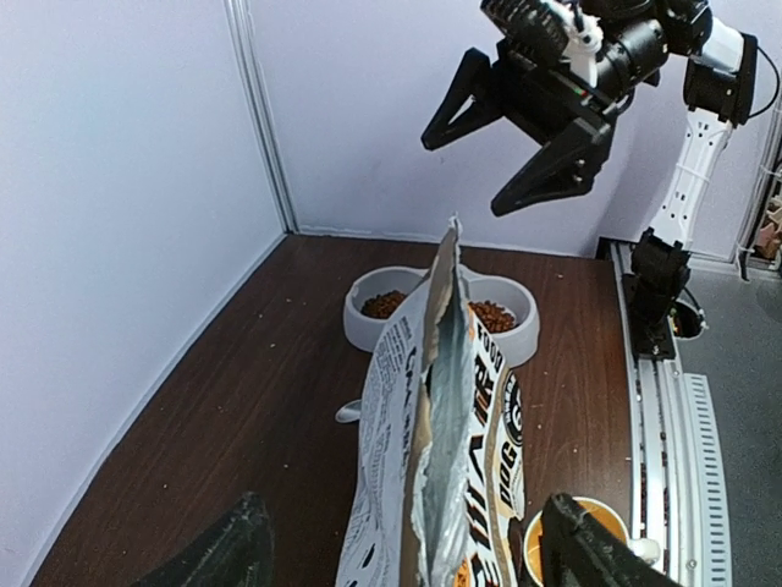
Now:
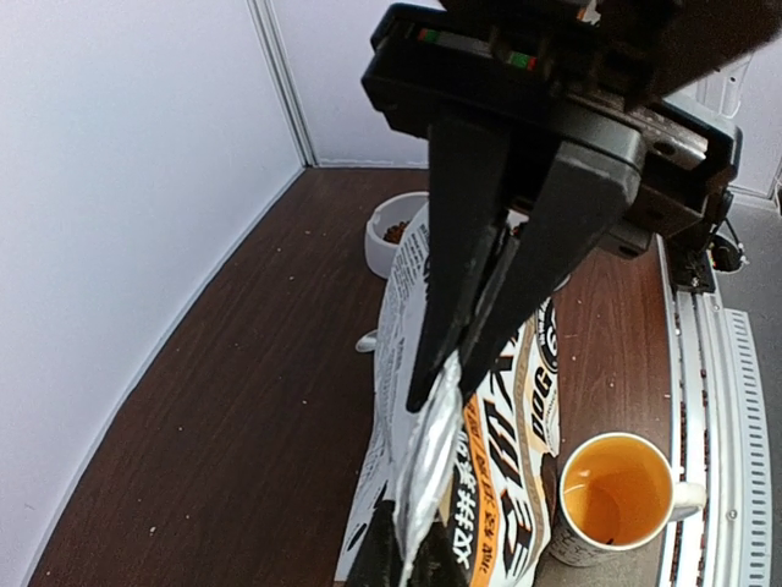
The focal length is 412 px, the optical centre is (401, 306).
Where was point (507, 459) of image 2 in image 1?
[478, 526]
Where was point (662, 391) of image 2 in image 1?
[623, 454]
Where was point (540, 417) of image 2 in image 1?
[507, 486]
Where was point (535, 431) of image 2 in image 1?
[503, 498]
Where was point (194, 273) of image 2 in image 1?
[178, 334]
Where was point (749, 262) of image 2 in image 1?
[709, 327]
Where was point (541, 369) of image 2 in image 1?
[507, 444]
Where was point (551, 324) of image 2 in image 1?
[516, 403]
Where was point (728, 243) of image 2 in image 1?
[689, 309]
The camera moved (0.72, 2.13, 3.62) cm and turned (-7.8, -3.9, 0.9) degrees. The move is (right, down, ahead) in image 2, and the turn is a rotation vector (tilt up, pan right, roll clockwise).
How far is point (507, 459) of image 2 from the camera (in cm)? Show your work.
In image 1: (478, 526)
Lens distortion: too large to triangulate
Depth by eye ≈ 18.1 cm
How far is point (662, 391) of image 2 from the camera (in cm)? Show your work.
In image 1: (623, 454)
Lens distortion: too large to triangulate
Depth by eye ≈ 39.4 cm
